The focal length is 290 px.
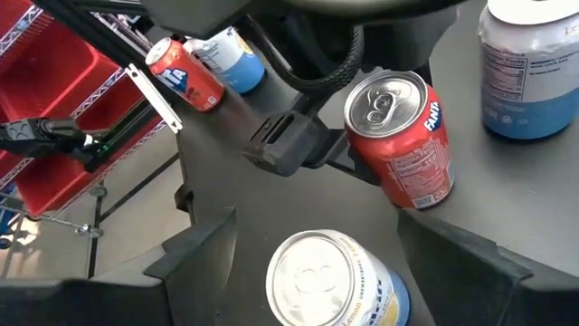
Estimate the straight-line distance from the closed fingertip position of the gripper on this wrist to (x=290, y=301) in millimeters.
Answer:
83

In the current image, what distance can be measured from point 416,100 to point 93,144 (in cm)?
70.5

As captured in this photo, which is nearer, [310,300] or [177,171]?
[310,300]

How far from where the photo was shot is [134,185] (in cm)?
211.2

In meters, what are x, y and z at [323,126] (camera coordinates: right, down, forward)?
(0.021, -0.023, 0.178)

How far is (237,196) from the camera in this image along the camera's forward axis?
0.40 m

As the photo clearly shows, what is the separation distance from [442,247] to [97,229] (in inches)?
94.88

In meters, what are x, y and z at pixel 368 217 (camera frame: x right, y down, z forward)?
(0.079, 0.053, 0.290)

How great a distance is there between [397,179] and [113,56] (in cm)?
55.7

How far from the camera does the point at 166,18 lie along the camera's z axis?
0.10 m

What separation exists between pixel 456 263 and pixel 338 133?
4.71 inches

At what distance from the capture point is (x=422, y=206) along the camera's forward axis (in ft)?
0.83

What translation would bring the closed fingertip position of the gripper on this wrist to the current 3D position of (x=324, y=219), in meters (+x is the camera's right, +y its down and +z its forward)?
(0.028, 0.040, 0.205)

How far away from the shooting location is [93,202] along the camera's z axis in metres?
2.32

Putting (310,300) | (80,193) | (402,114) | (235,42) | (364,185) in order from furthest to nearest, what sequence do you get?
(80,193) → (235,42) → (364,185) → (402,114) → (310,300)

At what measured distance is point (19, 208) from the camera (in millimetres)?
2110

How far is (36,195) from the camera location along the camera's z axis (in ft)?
5.77

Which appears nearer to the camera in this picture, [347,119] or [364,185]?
[347,119]

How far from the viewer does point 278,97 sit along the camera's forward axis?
1.475ft

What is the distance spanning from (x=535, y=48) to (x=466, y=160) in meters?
0.12

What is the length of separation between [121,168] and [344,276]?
258.0 centimetres

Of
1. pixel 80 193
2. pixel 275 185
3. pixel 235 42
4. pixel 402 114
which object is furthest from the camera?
pixel 80 193

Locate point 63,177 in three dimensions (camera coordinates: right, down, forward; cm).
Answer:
(-138.6, 8.2, 178.6)

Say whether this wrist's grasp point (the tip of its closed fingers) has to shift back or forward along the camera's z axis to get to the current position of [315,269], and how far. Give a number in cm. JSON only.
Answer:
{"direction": "forward", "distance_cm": 6.0}

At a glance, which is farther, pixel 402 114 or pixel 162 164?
pixel 162 164

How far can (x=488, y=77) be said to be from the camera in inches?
8.30

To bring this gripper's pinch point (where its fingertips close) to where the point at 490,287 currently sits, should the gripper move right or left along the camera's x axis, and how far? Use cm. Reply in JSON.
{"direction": "right", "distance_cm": 3.4}
